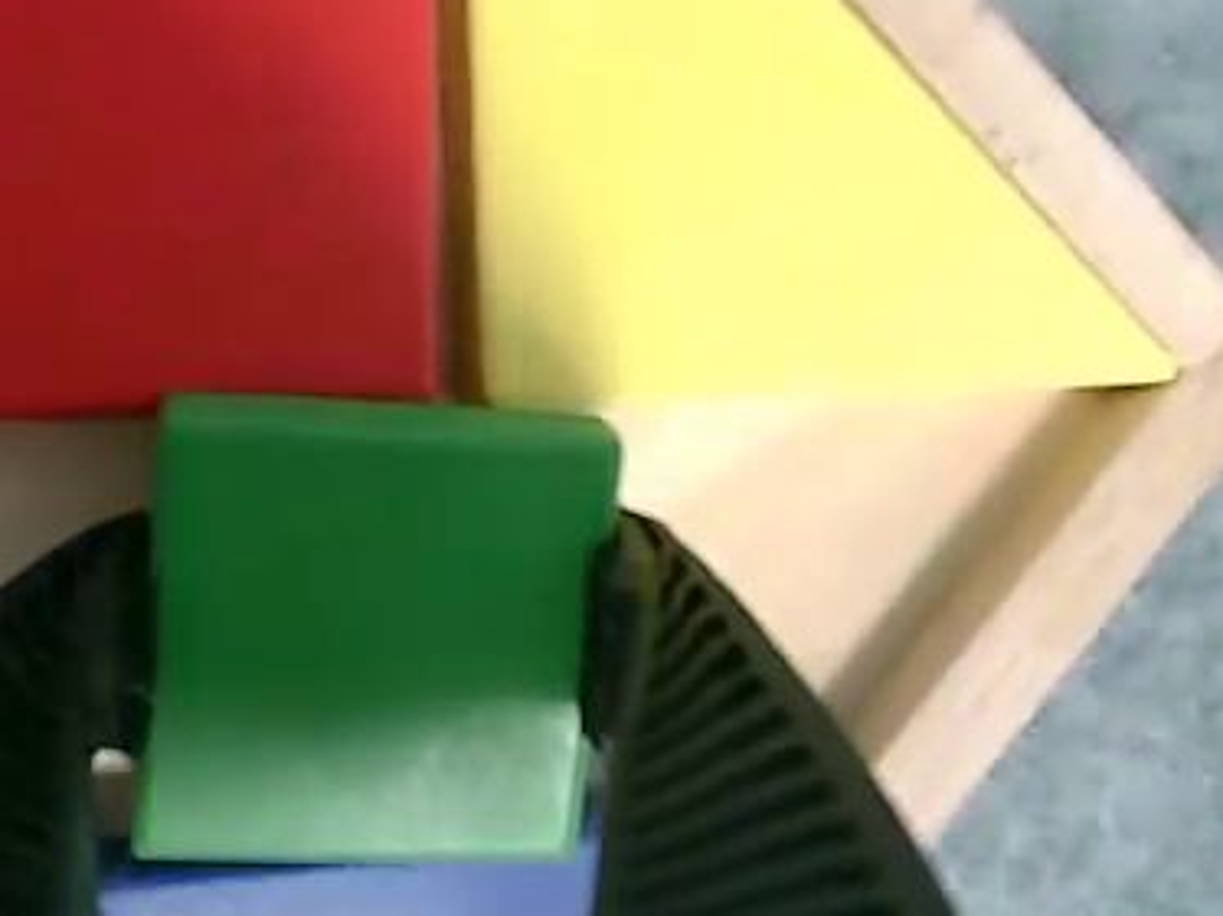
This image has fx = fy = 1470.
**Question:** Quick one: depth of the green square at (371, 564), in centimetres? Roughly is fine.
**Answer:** 11 centimetres.

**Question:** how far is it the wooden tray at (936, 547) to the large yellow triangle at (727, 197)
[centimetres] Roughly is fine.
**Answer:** 4 centimetres.

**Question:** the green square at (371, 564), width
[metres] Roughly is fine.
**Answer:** 0.03 metres.

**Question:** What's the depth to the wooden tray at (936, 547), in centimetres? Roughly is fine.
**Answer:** 14 centimetres.

